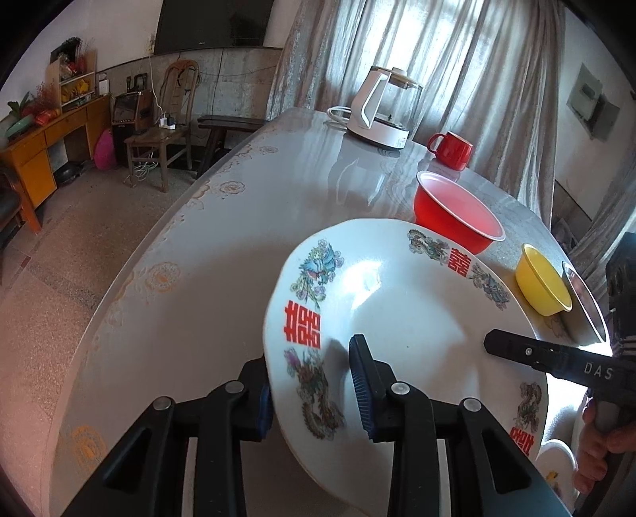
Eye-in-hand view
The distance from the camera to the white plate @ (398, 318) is 148 mm.
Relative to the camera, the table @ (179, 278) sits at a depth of 141 mm.
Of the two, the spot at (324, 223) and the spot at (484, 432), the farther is the spot at (324, 223).
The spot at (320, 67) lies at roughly 1163 mm from the camera.
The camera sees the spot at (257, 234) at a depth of 184 mm.
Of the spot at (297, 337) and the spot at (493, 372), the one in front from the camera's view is the spot at (297, 337).
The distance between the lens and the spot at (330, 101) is 1334 mm.
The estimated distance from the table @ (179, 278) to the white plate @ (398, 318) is 143 mm.
